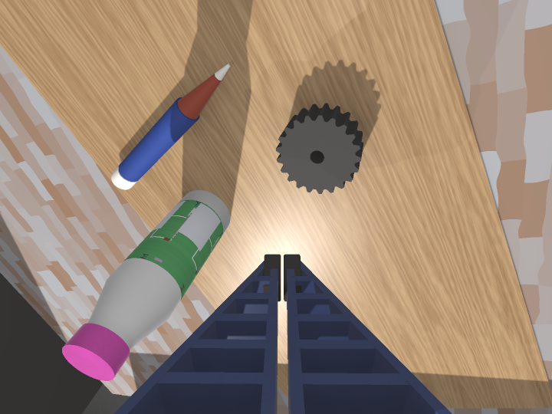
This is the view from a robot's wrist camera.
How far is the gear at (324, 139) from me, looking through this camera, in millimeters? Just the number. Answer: 195
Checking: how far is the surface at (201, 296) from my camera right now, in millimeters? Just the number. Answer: 351
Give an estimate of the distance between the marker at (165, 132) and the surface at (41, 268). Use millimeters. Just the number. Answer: 304
